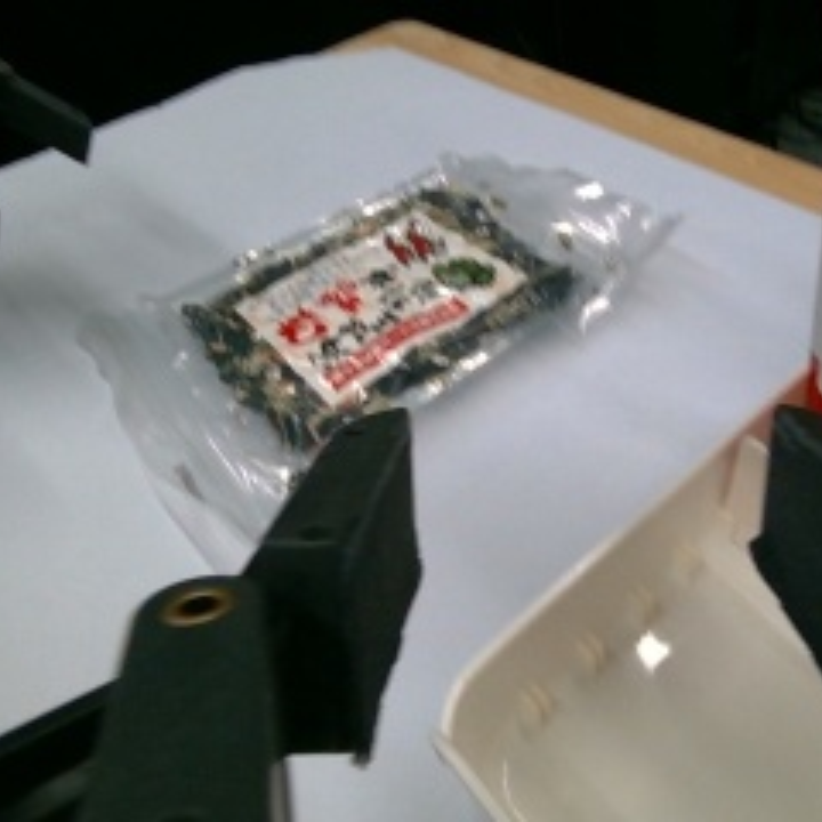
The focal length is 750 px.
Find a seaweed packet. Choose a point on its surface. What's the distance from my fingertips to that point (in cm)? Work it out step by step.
Where the fingertips would meet: at (585, 454), depth ≈ 11.2 cm
Seaweed packet: at (354, 316), depth ≈ 37.1 cm
Forward = object depth - fingertip depth = 37.1 - 11.2 = 25.9 cm
Right of the fingertips ≈ -9.4 cm
Down from the fingertips ≈ -5.3 cm
Distance = √(forward² + right² + down²) = √(25.9² + (-9.4)² + (-5.3)²) = 28.1 cm
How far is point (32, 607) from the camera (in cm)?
29.1
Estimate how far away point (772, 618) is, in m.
0.265
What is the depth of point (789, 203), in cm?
44.1
